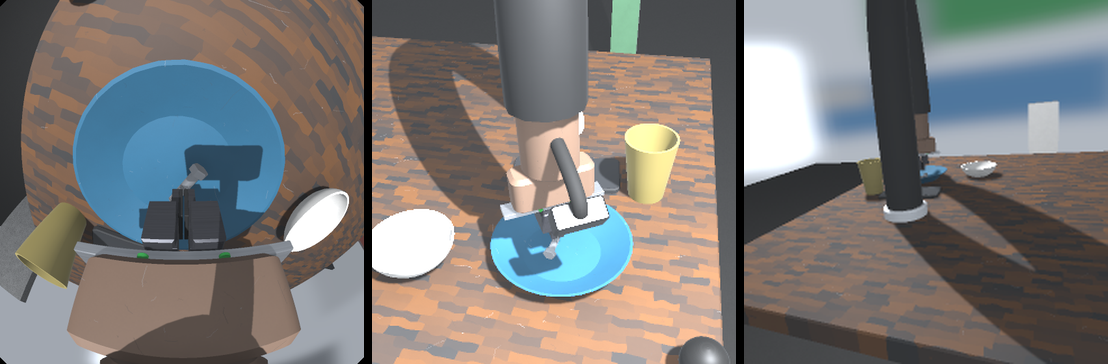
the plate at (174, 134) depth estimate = 106 millimeters.
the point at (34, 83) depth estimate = 76 millimeters.
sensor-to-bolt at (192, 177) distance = 114 millimeters.
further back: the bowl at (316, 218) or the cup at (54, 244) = The bowl.
